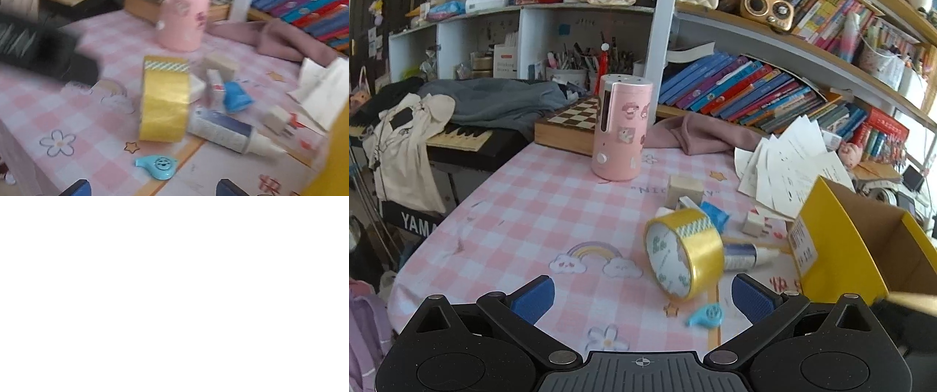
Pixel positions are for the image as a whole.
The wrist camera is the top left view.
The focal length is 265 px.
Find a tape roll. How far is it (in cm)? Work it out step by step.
Pixel: (165, 105)
Opposite edges: (163, 142), (168, 56)
Size in pixels = √((168 - 163)² + (142 - 56)²) = 86 px
Actual size ≈ 8.5 cm
Distance from the camera = focal length × actual size / size in pixels = 265 × 8.5 / 86 = 26.2 cm
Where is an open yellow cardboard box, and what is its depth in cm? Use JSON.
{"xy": [345, 147], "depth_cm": 18.3}
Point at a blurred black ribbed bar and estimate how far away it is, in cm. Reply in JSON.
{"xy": [2, 38], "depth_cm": 7.9}
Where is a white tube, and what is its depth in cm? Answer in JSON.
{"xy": [229, 132], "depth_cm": 27.7}
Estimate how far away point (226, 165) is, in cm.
27.7
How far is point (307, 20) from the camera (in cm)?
57.8
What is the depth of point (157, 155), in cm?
26.1
